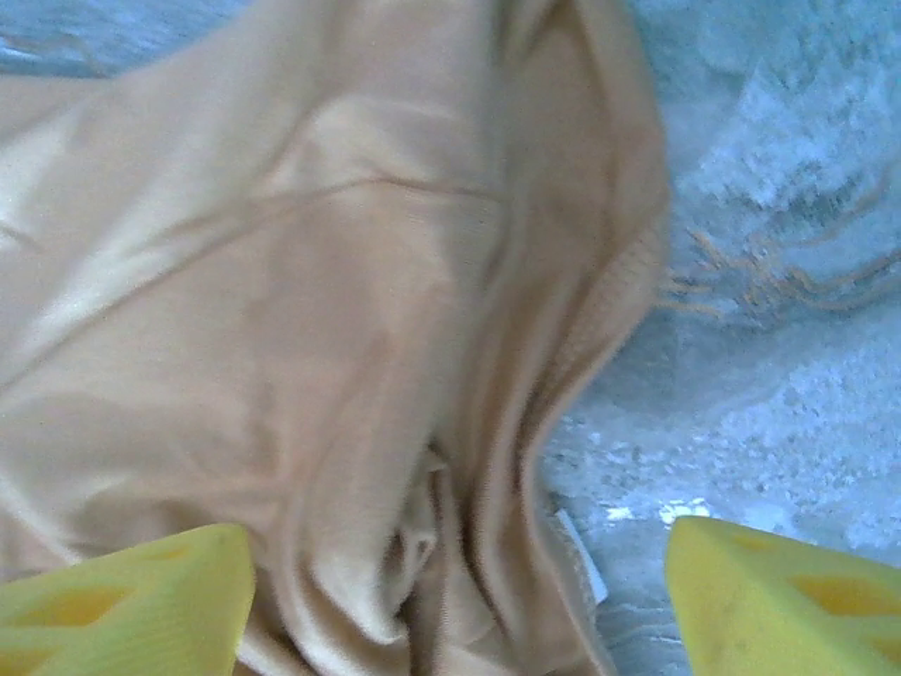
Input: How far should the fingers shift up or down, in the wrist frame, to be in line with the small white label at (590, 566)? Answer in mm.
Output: down: 42
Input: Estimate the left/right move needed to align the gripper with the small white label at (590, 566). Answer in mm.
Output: right: 35
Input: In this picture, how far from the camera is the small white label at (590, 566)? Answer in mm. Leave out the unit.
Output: 142
